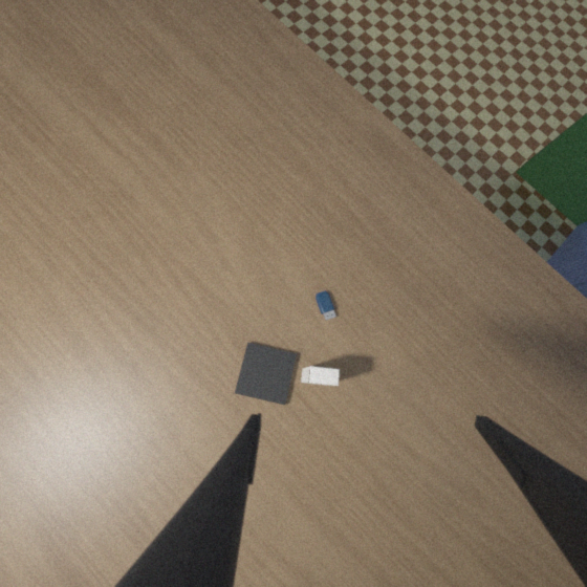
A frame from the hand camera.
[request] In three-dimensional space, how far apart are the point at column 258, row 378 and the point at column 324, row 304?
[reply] 12.2 cm
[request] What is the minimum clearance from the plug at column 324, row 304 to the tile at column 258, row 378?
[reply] 5.7 cm
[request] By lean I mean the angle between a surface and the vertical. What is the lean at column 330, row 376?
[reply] 90°
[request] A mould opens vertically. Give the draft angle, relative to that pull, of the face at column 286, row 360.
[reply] 90°
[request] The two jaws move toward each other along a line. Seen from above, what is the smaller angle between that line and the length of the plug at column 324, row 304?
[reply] 70°
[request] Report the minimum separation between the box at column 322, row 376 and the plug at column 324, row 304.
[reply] 6.3 cm
